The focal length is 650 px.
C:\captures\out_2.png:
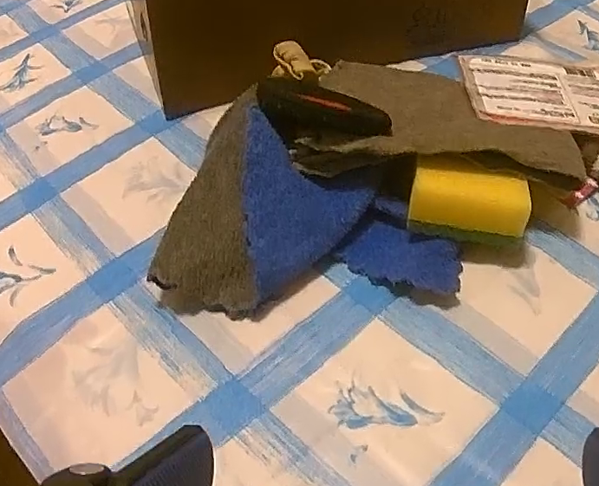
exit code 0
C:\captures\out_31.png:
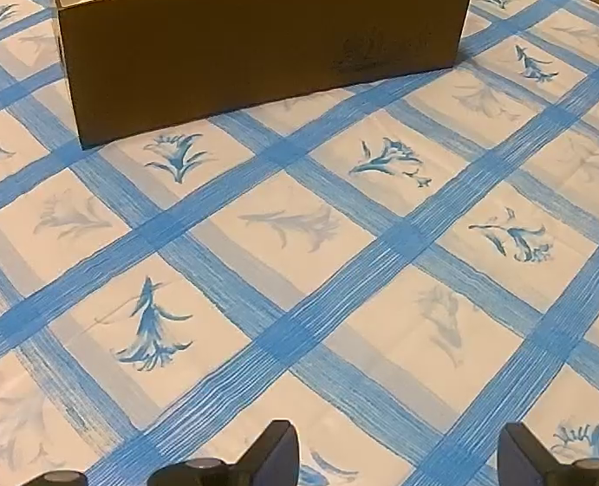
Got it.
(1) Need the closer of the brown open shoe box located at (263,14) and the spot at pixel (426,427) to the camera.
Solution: the spot at pixel (426,427)
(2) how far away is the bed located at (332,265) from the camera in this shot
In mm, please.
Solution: ~402mm
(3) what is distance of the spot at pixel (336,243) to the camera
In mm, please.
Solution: ~414mm
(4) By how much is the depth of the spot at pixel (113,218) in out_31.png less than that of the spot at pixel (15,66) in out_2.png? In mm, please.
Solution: 156mm
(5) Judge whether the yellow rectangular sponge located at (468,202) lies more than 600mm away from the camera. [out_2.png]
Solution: no
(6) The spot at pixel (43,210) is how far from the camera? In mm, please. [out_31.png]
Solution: ~427mm
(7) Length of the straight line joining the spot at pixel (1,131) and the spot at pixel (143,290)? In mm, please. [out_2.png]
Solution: ~237mm
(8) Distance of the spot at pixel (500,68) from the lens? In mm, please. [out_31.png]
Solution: ~576mm
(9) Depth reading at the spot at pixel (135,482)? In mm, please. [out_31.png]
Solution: ~301mm
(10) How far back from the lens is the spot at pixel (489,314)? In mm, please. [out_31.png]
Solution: ~379mm
